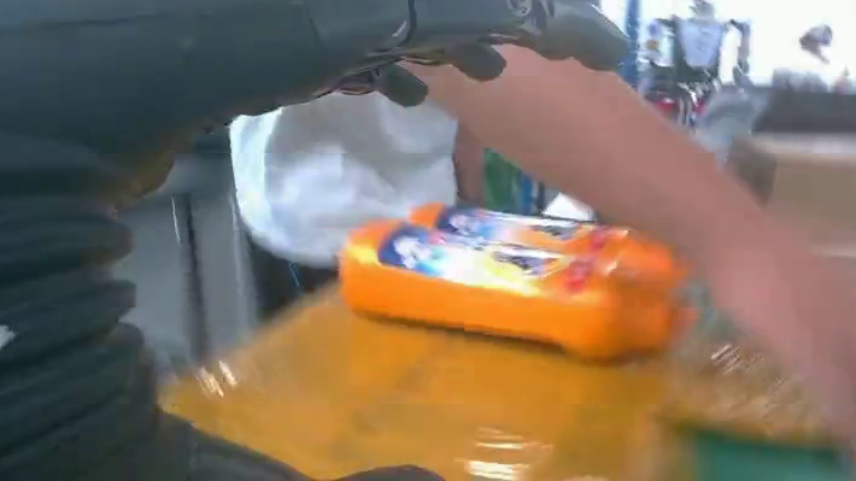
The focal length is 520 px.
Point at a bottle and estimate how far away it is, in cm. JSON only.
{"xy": [434, 276], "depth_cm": 40.4}
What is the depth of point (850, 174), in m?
0.73
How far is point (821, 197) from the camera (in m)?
0.74
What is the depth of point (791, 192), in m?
0.75
